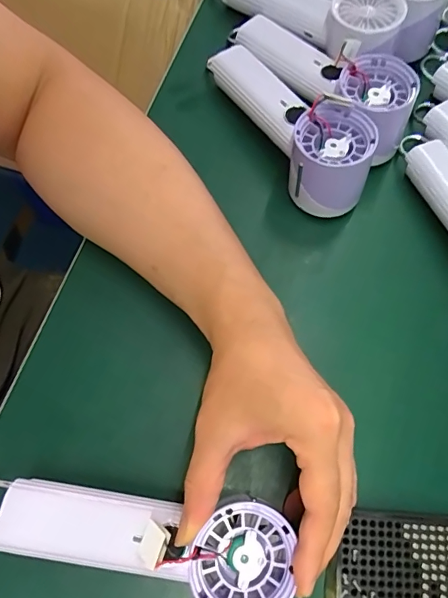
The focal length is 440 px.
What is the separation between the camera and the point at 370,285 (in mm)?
382

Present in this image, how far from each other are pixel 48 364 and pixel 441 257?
0.33 meters

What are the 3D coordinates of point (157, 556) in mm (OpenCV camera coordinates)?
(-35, 139, 230)

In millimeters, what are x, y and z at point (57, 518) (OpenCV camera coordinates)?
(-97, 129, 258)

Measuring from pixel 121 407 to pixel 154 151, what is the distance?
186 mm

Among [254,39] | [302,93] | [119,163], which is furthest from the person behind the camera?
[254,39]

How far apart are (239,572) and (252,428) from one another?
8.5cm

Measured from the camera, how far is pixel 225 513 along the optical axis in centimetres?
24.6

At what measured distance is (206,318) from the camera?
28.4 cm

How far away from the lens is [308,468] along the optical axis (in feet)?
0.73

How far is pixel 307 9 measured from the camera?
0.40m

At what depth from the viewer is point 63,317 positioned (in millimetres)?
348

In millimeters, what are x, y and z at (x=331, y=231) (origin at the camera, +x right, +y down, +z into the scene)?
(96, -59, 383)

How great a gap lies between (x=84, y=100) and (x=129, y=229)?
0.10 m

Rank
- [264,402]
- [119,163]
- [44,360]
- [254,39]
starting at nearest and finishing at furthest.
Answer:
[264,402], [119,163], [44,360], [254,39]

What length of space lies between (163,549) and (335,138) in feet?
1.02

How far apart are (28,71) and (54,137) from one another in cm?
5.1

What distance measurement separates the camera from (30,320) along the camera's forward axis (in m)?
0.49

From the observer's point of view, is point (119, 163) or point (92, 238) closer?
point (119, 163)

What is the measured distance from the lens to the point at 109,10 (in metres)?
0.48

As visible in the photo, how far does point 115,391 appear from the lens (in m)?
0.33

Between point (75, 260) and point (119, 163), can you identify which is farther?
point (75, 260)

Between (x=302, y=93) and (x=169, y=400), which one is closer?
(x=169, y=400)
